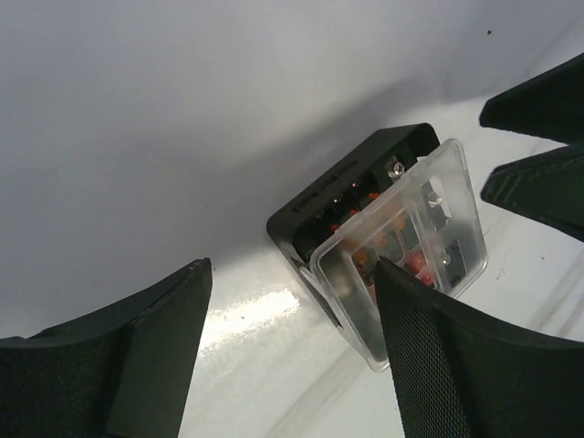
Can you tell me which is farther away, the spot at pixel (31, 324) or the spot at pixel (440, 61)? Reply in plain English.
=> My answer is the spot at pixel (440, 61).
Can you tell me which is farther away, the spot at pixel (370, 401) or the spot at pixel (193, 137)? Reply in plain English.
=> My answer is the spot at pixel (370, 401).
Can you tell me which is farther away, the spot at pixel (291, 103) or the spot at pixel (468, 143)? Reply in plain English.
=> My answer is the spot at pixel (468, 143).
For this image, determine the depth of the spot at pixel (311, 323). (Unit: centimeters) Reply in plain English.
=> It's 19.4 centimetres away.
